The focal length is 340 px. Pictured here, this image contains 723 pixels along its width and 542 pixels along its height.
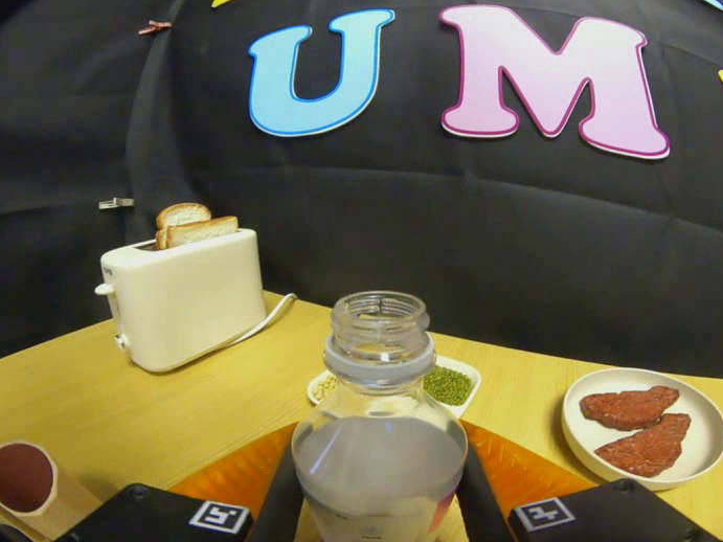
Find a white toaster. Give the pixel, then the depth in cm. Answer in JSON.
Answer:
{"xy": [183, 300], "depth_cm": 36.5}

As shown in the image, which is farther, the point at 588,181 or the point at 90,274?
the point at 90,274

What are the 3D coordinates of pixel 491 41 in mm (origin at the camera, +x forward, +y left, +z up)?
(379, -186, 406)

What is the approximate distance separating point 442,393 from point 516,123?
410 mm

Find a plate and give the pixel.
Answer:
(706, 447)

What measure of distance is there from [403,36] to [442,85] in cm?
13.9

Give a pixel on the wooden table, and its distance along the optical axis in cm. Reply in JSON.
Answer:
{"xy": [126, 410], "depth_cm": 27.6}

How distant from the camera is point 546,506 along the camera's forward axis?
0.058 m

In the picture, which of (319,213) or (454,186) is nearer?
(454,186)

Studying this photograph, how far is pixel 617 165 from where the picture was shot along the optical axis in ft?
1.149

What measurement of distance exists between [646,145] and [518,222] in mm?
244

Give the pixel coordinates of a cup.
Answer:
(19, 476)

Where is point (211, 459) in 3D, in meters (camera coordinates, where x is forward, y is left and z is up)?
(0.229, 0.131, -0.180)

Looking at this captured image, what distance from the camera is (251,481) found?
8.8 cm

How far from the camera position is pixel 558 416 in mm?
268

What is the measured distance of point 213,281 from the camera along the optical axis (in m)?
0.401

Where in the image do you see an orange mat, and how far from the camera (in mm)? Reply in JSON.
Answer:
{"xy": [235, 473], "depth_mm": 92}

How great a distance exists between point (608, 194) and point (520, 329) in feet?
0.859

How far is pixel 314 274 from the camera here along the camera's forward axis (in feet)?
2.028

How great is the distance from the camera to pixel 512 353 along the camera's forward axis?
15.86 inches

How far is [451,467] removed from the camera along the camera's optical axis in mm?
92

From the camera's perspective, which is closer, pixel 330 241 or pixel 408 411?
pixel 408 411
